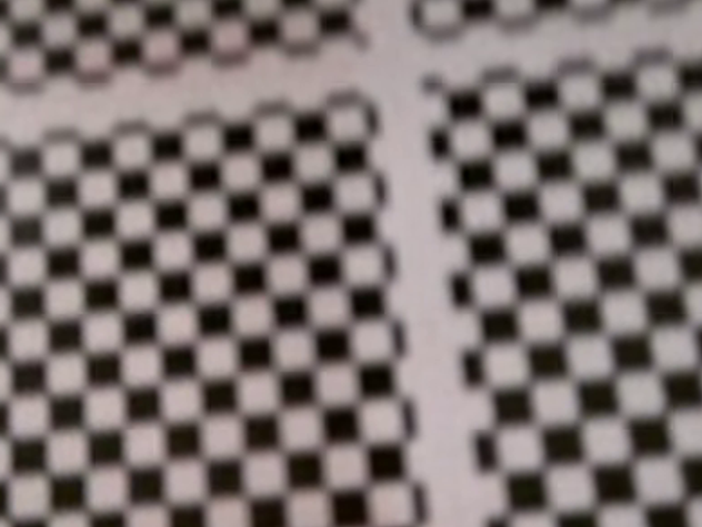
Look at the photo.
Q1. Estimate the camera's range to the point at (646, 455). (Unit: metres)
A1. ~0.086 metres

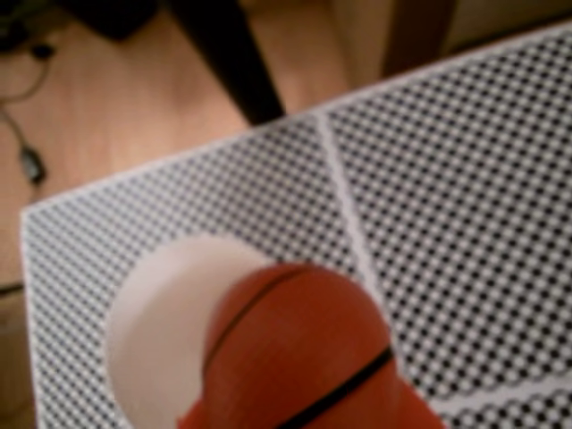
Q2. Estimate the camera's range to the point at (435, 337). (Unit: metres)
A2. ~0.188 metres

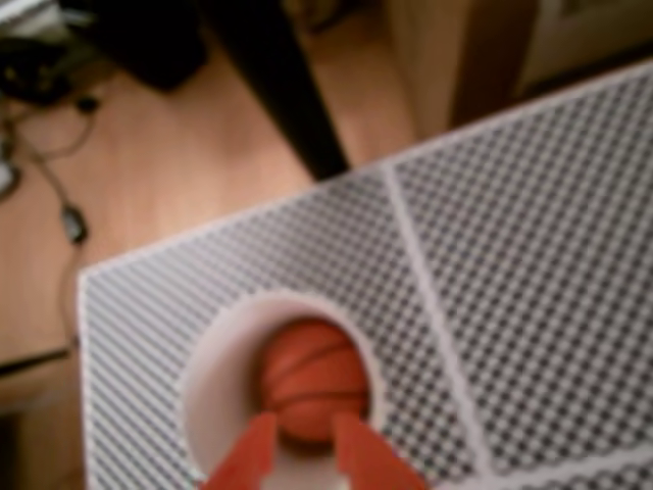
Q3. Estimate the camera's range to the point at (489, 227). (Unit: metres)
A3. ~0.223 metres

